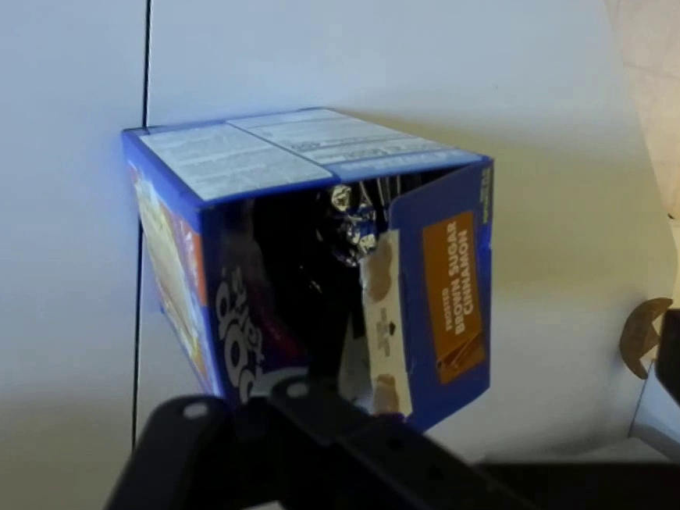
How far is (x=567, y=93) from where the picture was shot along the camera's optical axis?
0.356 m

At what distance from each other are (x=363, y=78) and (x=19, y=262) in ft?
0.577

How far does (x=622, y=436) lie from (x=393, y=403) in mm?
432

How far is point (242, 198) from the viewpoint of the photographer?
0.149 m

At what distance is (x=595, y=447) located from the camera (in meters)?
0.511

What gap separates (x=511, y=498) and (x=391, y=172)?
109 mm

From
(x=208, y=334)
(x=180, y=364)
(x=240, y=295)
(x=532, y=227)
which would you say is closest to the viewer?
(x=208, y=334)

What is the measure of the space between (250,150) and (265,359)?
0.071 m

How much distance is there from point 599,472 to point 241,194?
10.3 cm

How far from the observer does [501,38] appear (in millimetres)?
322

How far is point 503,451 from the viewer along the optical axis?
45.0 cm

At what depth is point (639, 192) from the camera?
422 millimetres

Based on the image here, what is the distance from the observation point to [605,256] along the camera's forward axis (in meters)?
0.428

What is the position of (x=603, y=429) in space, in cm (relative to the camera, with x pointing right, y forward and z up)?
(24.5, 50.9, -16.2)

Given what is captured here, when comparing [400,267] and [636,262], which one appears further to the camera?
[636,262]

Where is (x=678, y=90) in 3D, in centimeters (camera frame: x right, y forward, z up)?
(76.8, 123.1, 37.4)

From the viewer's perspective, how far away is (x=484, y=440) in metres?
0.433

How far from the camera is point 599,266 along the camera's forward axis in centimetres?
42.8

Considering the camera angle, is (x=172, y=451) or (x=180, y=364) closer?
(x=172, y=451)

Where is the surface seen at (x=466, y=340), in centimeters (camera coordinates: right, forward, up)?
(4.6, 20.6, -3.1)

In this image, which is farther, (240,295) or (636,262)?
(636,262)

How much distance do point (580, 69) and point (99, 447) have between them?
351 millimetres

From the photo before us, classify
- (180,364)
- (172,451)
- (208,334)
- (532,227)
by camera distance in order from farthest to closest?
(532,227) > (180,364) > (208,334) > (172,451)
